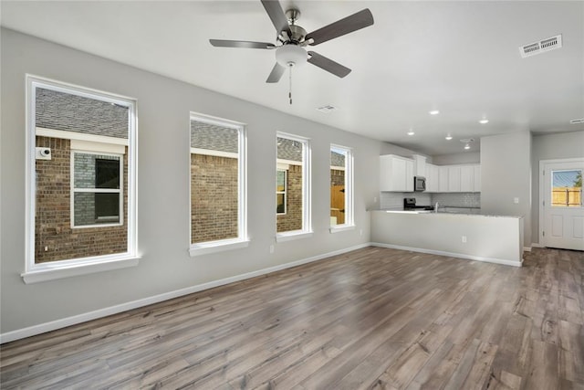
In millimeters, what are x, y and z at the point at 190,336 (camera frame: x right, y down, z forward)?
(-910, 1265, 2510)

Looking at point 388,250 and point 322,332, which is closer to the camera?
point 322,332

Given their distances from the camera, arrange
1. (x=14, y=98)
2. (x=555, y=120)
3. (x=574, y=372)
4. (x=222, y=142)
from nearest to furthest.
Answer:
(x=574, y=372) → (x=14, y=98) → (x=222, y=142) → (x=555, y=120)

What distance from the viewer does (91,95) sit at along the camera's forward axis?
294 centimetres

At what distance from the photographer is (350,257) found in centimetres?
564

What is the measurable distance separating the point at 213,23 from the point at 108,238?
2440mm

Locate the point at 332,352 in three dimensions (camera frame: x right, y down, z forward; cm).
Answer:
(33, 127, 227)

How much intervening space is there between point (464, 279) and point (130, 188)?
15.4 feet

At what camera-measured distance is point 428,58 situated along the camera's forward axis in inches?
111

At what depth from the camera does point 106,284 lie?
2916 mm

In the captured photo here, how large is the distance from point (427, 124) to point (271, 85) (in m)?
3.43

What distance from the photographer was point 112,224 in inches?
122

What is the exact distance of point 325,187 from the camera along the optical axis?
5.57 metres

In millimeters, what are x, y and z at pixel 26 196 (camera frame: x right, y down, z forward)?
(-2376, 16, 2516)

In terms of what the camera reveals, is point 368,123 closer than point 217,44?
No

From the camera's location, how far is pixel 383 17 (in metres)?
2.20

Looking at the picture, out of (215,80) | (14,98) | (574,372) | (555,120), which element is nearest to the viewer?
(574,372)

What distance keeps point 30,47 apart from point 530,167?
27.1ft

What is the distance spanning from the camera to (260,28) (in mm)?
2377

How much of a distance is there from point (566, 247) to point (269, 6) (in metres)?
7.95

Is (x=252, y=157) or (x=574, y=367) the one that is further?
(x=252, y=157)

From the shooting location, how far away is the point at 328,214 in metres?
5.67

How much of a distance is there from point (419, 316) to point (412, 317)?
8cm
